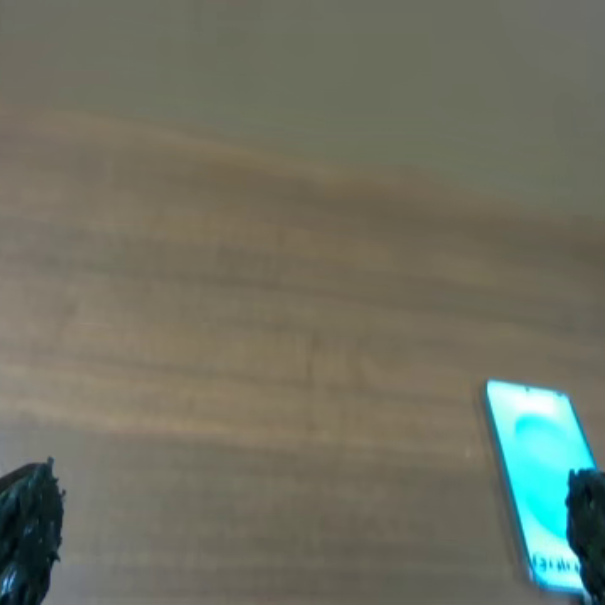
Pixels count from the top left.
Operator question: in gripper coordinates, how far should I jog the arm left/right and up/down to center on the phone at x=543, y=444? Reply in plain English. It's 14.8 cm to the right and 17.5 cm down in the gripper's frame.
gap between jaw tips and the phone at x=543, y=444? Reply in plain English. About 31.7 cm.
